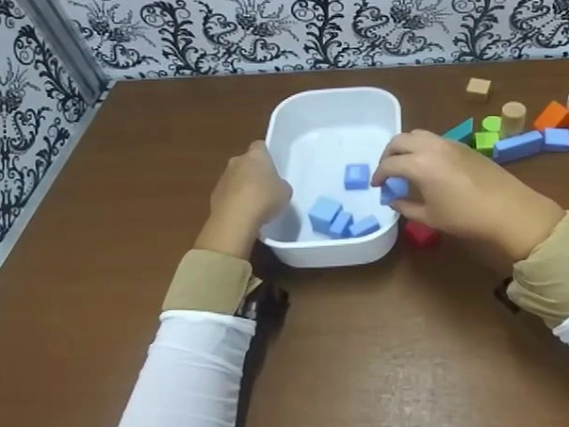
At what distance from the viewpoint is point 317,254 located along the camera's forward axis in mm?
522

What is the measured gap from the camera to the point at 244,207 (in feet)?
1.642

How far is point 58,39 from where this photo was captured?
2.766 ft

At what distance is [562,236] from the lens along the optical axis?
1.118 ft

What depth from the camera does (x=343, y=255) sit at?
522 millimetres

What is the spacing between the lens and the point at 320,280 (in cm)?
54.4

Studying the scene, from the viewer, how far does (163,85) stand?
88.0 cm

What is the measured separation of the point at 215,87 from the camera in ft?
2.834

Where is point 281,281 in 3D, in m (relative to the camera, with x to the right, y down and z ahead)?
(-0.002, 0.072, 0.548)

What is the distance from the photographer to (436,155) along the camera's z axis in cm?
40.0

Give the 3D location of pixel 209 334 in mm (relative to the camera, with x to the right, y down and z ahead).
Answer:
(-59, 100, 444)
